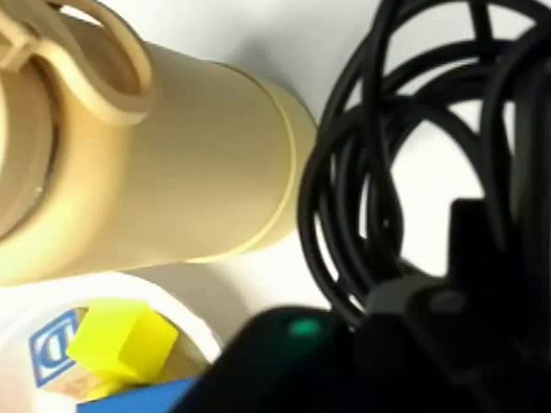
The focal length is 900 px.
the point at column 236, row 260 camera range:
491 mm
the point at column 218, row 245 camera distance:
409 mm
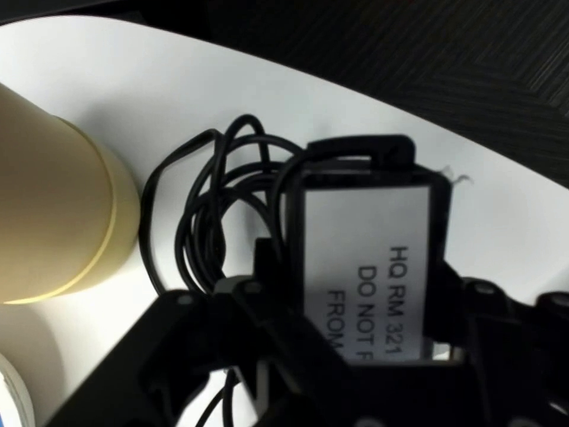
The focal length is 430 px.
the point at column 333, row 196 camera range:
133 mm
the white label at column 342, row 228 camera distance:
135 mm
